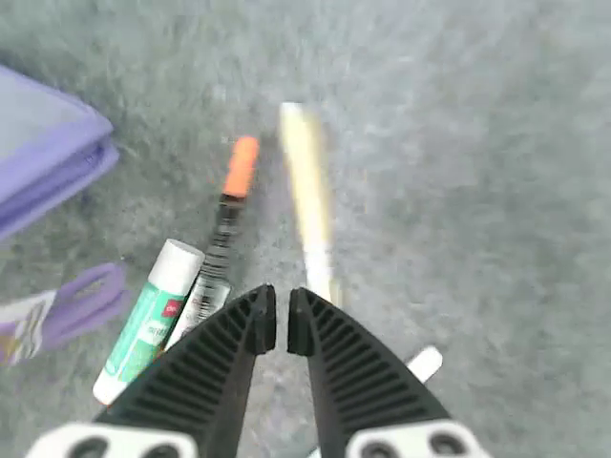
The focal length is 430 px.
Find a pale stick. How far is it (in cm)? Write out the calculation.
Pixel: (307, 182)
Edges: (294, 206), (329, 201)
Size in pixels = √((329 - 294)² + (206 - 201)²) = 35 px
True size ≈ 1.8 cm
Depth = focal length · true size / size in pixels = 430 · 1.8 / 35 = 22.1 cm
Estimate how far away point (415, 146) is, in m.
0.223
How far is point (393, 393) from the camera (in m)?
0.089
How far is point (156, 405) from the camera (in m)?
0.083
